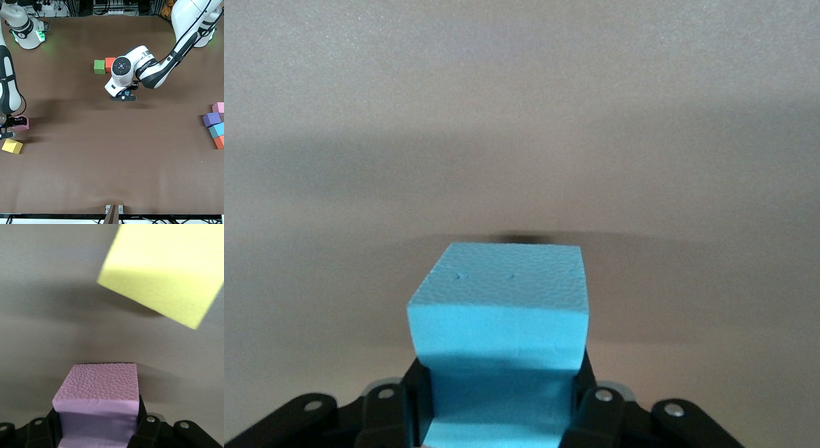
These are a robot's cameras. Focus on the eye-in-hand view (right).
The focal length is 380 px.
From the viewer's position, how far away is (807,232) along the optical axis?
0.620 ft

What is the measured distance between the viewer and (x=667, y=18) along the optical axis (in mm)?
162

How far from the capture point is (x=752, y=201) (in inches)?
7.33

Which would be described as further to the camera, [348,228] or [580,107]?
[348,228]

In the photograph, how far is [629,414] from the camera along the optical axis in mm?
111

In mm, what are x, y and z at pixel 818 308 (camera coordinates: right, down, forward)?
(162, 46, 203)

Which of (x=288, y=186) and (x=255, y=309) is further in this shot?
(x=255, y=309)

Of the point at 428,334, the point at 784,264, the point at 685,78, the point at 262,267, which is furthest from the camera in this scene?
the point at 262,267

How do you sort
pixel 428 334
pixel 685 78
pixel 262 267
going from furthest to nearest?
pixel 262 267
pixel 685 78
pixel 428 334

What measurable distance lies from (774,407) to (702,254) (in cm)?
11.7

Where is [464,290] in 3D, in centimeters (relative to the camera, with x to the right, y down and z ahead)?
(-2.0, 2.2, 13.0)

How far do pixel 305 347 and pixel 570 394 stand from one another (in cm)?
19.2

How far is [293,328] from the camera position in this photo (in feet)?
0.776

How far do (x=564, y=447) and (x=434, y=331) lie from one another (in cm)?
5.6

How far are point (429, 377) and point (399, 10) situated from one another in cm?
15.5

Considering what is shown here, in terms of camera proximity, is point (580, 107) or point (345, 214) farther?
point (345, 214)

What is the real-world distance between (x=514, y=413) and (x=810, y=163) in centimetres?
17.5

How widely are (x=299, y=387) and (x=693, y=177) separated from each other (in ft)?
0.905

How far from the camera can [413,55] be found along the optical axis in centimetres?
17.6

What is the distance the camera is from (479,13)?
0.168 meters

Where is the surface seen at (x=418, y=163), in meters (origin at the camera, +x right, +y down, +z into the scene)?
(-0.052, -0.030, 0.194)

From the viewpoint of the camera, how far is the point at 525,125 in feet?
0.599

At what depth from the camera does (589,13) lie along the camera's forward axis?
0.539ft
